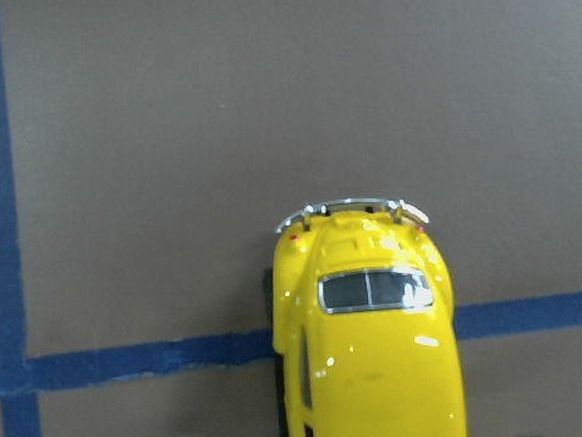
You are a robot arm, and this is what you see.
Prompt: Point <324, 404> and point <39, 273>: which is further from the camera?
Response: Point <39, 273>

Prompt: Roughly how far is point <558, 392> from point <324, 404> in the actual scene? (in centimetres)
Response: 8 cm

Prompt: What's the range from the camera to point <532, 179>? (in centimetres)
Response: 17 cm

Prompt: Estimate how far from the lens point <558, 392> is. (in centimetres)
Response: 16 cm

